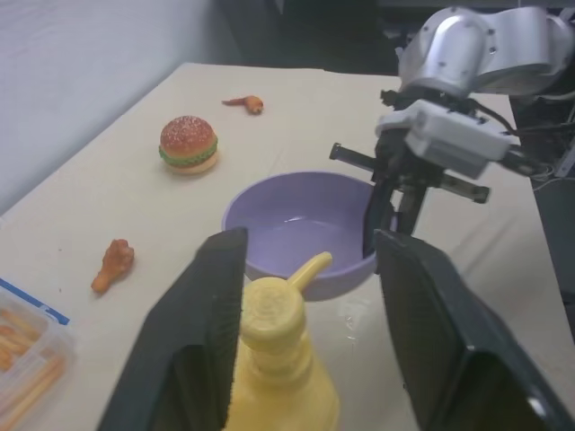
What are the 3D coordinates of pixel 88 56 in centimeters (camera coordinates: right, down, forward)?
(-36.2, -29.4, 64.3)

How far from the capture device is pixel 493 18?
0.865ft

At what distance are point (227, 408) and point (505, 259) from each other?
0.419 m

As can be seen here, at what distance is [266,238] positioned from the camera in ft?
1.016

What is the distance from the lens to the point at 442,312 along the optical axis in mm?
66

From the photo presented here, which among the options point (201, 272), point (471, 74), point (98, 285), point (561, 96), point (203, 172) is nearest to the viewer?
point (201, 272)

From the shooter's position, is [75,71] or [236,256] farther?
[75,71]

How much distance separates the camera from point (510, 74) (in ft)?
0.873

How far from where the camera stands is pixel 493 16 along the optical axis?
0.866ft

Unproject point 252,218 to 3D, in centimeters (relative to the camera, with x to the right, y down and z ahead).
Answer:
(-2.9, 0.2, 31.2)

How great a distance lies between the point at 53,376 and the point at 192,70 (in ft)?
2.333

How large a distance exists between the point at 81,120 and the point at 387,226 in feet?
2.061

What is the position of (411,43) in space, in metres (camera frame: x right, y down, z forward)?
(0.102, -0.140, 0.284)

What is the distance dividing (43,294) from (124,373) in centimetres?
42.8

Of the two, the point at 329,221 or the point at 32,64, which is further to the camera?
the point at 32,64

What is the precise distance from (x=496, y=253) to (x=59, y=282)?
0.513m

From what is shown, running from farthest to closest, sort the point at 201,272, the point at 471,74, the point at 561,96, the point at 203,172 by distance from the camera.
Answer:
the point at 203,172
the point at 561,96
the point at 471,74
the point at 201,272

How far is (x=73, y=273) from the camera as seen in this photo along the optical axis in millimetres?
424

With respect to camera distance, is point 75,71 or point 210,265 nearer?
point 210,265

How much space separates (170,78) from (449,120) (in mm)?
767

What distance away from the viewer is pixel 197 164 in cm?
54.7

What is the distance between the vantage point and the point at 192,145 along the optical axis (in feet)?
1.719

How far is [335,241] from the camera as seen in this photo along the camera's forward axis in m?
0.305
